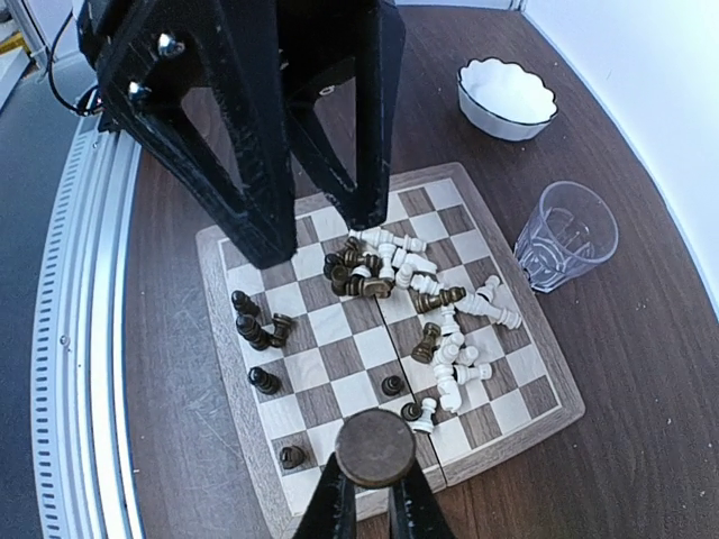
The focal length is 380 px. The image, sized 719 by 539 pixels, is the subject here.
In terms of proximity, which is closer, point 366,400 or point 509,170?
point 366,400

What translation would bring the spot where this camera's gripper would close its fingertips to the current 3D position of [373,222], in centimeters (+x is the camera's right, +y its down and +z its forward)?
(0.1, -7.0, 3.9)

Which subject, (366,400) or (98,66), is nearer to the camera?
(98,66)

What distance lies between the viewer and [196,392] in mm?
304

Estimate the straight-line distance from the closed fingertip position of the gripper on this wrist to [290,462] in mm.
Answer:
171

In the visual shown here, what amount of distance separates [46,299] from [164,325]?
6.63 inches

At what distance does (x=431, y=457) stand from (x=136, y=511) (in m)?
0.27

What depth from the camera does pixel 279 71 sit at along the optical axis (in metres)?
0.08

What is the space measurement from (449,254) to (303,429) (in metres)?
0.20

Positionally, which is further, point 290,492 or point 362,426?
point 290,492

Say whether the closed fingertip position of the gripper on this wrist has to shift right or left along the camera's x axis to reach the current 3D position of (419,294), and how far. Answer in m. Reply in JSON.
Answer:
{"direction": "right", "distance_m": 0.043}

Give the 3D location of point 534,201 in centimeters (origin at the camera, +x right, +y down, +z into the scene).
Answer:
(19.7, -7.6, 41.2)

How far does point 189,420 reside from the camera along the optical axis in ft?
0.96

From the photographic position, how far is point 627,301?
363 mm

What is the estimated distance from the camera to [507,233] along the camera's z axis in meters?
0.39

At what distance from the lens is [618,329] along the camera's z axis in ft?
1.14

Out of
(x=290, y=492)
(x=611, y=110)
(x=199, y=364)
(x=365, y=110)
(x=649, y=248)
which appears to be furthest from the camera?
(x=611, y=110)

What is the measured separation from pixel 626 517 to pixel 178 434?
43.9 cm

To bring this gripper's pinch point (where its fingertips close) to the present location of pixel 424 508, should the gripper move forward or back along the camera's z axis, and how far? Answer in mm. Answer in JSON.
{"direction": "back", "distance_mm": 27}

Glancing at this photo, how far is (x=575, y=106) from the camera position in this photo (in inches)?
19.84

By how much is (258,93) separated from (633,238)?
48.6 centimetres

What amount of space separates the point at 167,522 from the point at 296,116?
1.103 feet

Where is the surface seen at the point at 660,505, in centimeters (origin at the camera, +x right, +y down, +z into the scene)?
(31.2, 25.3, 26.2)

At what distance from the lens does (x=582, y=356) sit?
0.33 metres

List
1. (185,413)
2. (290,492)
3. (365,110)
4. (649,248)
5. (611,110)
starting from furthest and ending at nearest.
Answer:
(611,110), (649,248), (185,413), (290,492), (365,110)

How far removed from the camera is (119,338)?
12.53 inches

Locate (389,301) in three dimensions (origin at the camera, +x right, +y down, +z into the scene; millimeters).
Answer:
(21, 30, 324)
